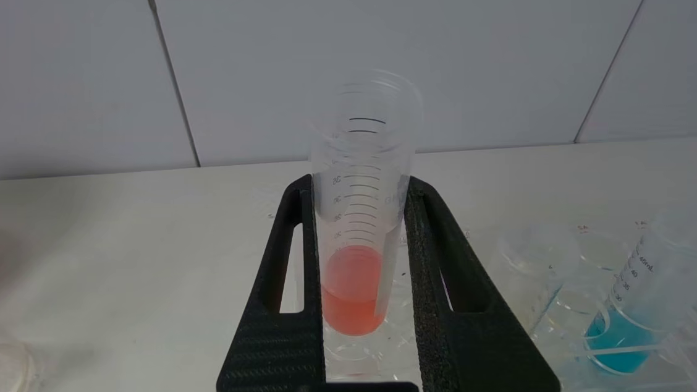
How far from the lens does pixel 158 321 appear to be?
0.27m

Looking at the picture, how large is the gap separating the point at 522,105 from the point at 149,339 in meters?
0.39

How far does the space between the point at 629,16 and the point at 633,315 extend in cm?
28.8

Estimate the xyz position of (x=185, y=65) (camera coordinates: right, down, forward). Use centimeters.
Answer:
(-14.1, -11.3, 33.7)

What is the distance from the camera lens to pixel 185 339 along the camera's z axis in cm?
26.4

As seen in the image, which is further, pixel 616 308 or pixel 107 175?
pixel 107 175

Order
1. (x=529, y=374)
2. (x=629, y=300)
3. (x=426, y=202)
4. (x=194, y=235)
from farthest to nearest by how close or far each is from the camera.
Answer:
1. (x=194, y=235)
2. (x=629, y=300)
3. (x=426, y=202)
4. (x=529, y=374)

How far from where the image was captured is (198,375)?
0.25 m

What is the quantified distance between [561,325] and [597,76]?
254 mm

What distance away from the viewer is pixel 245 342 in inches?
2.86

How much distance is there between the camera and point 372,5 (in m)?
0.33

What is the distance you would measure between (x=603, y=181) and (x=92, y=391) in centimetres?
45.9

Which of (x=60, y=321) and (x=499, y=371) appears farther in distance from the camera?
(x=60, y=321)

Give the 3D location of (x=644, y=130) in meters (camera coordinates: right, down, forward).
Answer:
(0.320, -0.071, 0.447)

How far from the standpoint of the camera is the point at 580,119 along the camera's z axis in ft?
1.40

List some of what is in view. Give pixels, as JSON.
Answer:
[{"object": "clear rack", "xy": [634, 389]}]

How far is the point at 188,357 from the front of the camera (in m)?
0.26

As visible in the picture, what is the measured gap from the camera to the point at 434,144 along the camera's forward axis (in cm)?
42.5
